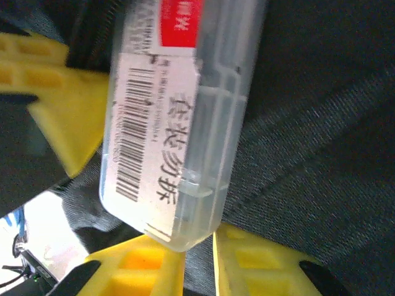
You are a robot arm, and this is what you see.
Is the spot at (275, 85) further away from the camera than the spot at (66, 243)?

No

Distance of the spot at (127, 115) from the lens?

Approx. 7.7 cm

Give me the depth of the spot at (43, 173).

Approx. 8.9 cm

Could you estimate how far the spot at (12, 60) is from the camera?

Approx. 8.3 cm

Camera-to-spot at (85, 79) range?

Approx. 9.0 cm

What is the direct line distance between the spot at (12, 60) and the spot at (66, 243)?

Approx. 33.6 cm

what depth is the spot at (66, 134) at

Approx. 8.4 cm

